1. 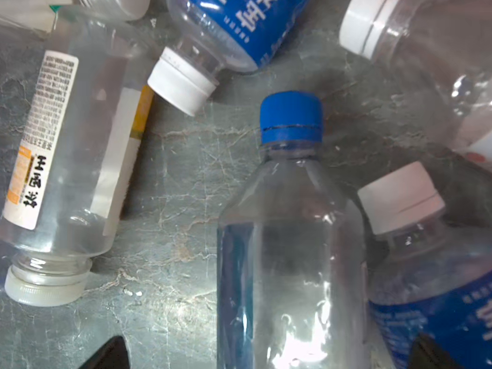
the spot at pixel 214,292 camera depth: 196 mm.
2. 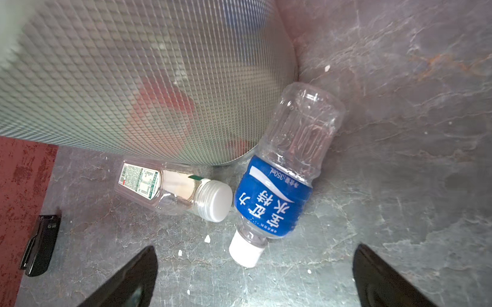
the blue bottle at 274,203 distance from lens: 165 mm.
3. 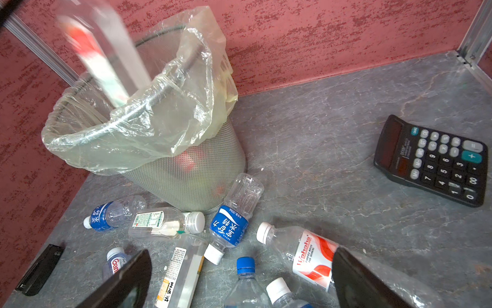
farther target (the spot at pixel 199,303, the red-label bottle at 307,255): The spot at pixel 199,303.
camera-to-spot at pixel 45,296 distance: 432 mm.
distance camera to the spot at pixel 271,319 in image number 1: 122 mm.
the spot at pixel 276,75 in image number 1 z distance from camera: 189 mm.
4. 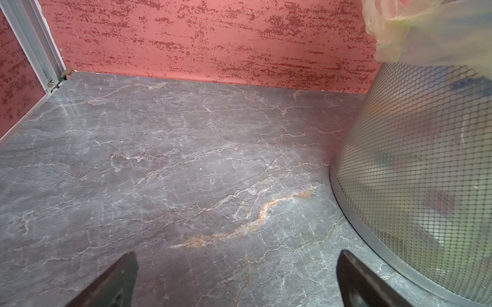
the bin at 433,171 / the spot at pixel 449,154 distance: 17 mm.
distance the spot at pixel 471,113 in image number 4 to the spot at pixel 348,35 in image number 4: 341 mm.
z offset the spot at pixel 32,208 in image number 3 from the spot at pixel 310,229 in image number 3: 219 mm.
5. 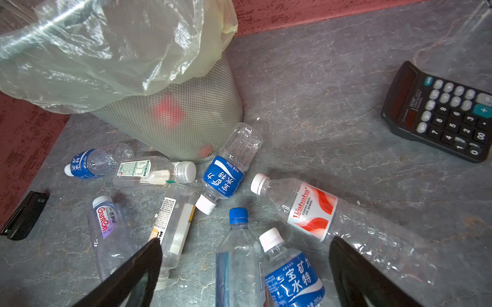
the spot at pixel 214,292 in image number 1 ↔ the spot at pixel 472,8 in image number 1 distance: 182 mm.
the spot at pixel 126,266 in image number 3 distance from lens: 78 mm.
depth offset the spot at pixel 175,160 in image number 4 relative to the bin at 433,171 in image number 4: 96 mm.
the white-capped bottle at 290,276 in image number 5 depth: 205 mm.
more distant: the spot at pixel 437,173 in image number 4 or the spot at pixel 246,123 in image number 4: The spot at pixel 246,123 in image number 4.
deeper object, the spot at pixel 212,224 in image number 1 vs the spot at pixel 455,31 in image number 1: The spot at pixel 212,224 in image number 1.
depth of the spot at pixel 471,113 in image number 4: 135 mm.
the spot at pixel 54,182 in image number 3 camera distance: 616 mm.
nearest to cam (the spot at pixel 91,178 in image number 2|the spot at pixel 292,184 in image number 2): The spot at pixel 292,184 in image number 2.
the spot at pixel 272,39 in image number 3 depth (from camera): 509 mm.
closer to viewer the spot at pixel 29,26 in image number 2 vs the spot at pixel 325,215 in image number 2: The spot at pixel 29,26 in image number 2.
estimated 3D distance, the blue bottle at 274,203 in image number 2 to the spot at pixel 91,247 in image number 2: 388 mm.
